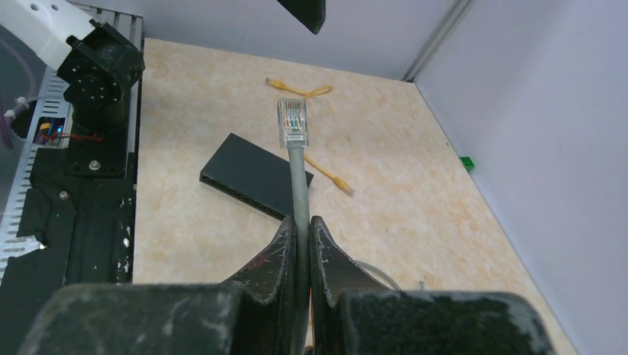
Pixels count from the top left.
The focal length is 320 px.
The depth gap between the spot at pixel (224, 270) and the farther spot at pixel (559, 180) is twenty centimetres.
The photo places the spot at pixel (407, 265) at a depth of fifty-four centimetres.
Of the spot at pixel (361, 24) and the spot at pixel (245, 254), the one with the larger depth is the spot at pixel (361, 24).
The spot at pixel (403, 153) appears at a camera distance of seventy-three centimetres.
